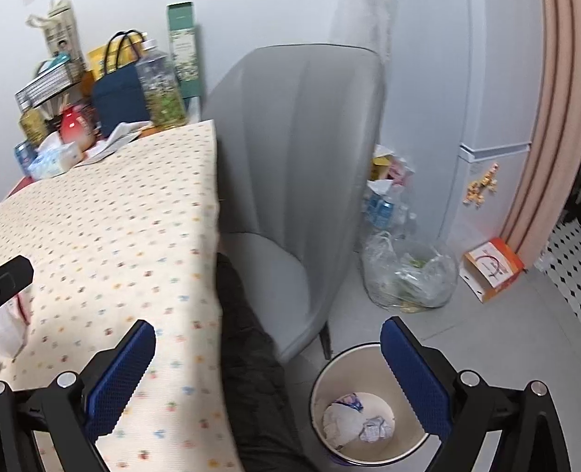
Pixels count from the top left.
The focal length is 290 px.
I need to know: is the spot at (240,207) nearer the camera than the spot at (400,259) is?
Yes.
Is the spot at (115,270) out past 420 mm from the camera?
No.
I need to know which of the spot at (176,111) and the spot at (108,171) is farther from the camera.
The spot at (176,111).
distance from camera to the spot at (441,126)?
820 mm.
